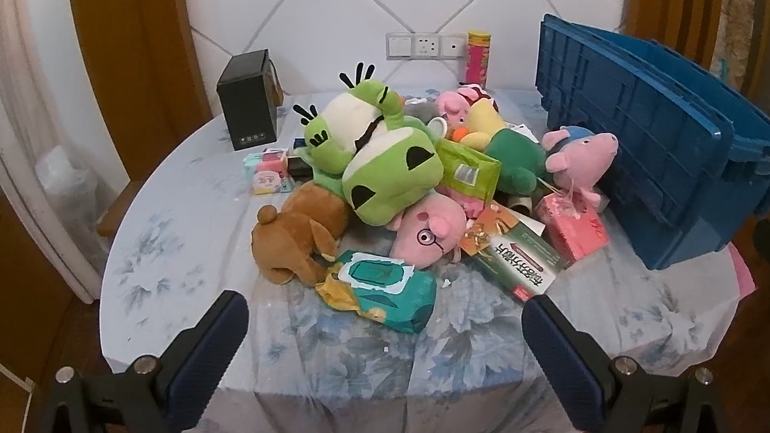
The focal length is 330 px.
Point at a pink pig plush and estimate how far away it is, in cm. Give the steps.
Location: (431, 227)
Edges: (396, 233), (466, 226)
Size in pixels = sqrt((466 - 396)**2 + (233 - 226)**2) = 70 px
Physical size ~ 9.9 cm
Distance = focal length * physical size / size in pixels = 330 * 9.9 / 70 = 46.7 cm
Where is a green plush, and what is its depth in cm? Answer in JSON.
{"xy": [523, 158], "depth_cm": 48.4}
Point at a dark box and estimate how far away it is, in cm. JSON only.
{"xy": [249, 92], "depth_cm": 68.7}
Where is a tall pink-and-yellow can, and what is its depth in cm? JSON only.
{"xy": [479, 41], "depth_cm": 82.8}
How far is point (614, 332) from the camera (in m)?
0.359
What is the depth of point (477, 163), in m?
0.474
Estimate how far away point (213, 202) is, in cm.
61.3
